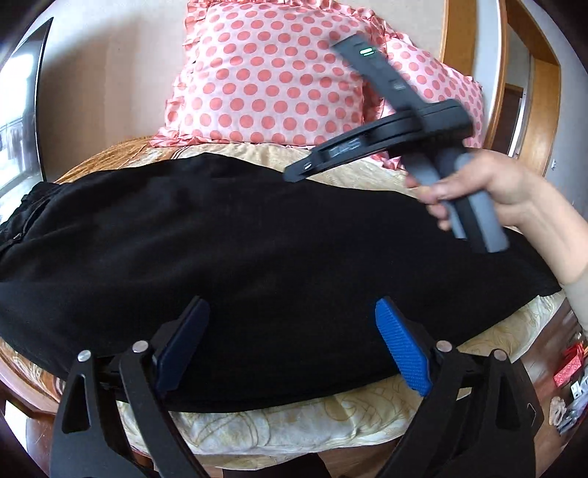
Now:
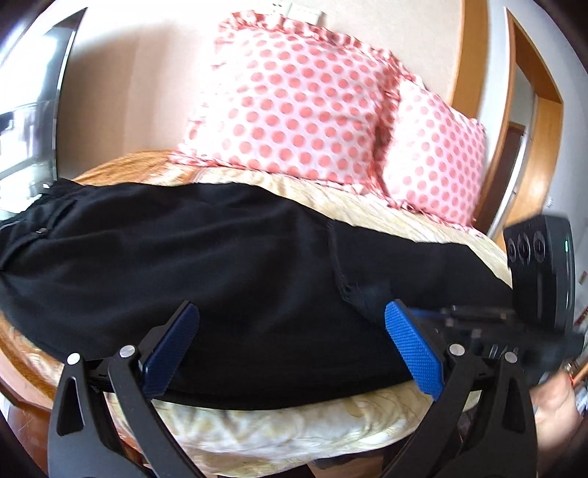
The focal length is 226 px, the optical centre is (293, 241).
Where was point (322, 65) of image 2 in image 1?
[298, 29]
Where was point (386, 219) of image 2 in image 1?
[382, 180]
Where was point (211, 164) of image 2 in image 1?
[192, 142]
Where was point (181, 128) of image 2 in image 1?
[161, 114]
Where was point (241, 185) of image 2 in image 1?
[214, 156]
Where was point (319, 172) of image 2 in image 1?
[306, 137]
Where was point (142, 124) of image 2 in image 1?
[122, 115]
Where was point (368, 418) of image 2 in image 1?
[354, 422]
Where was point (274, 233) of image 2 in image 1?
[249, 201]
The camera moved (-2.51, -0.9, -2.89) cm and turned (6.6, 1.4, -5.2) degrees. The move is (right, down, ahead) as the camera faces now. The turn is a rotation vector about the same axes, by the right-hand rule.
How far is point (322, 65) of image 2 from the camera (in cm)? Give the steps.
In image 1: (298, 29)
Lens distortion: too large to triangulate
Depth ≈ 42.2 cm
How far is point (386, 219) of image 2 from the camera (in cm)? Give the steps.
In image 1: (382, 180)
Lens distortion: too large to triangulate
Depth ≈ 42.0 cm
